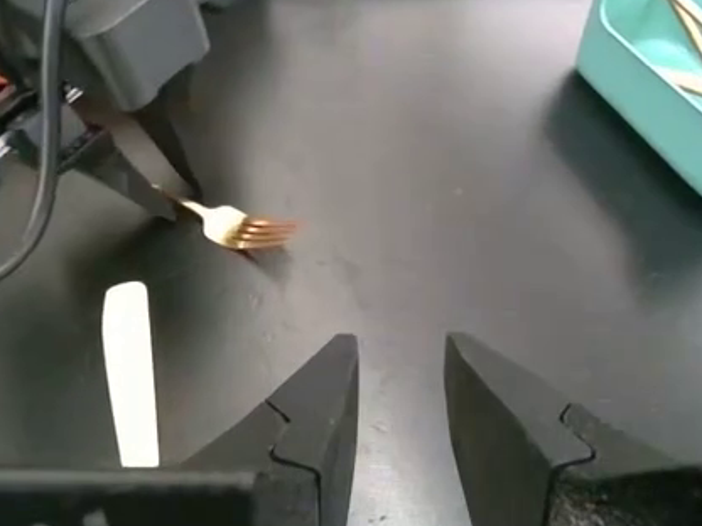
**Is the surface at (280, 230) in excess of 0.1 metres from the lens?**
Yes

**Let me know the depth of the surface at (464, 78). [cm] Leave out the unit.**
41.3

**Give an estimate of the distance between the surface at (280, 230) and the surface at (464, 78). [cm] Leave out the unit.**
20.6

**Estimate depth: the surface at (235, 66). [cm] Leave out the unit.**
38.1

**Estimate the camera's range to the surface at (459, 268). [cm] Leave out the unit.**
30.7

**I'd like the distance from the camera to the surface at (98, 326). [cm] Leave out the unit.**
25.5

